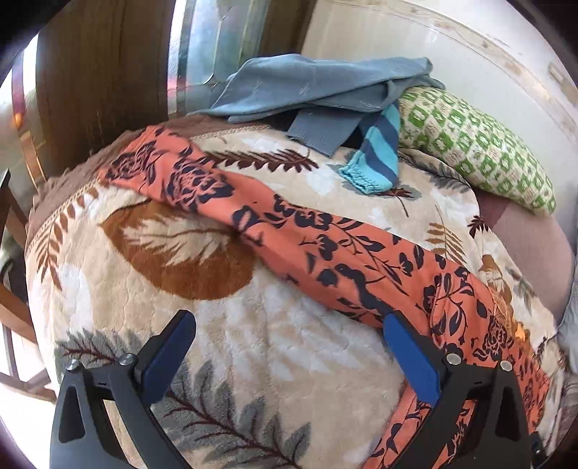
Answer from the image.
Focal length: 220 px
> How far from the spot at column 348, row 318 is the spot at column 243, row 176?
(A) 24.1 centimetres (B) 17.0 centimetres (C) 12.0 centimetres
(B) 17.0 centimetres
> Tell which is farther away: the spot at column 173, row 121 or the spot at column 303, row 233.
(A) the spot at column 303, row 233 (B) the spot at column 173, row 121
(B) the spot at column 173, row 121
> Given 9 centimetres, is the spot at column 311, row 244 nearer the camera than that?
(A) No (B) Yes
(A) No
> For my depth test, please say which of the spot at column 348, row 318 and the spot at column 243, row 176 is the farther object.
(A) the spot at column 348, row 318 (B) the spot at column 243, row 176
(B) the spot at column 243, row 176
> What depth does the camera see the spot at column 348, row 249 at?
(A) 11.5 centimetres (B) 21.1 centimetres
(B) 21.1 centimetres
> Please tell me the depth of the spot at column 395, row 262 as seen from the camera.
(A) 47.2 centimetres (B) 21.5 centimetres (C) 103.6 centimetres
(B) 21.5 centimetres
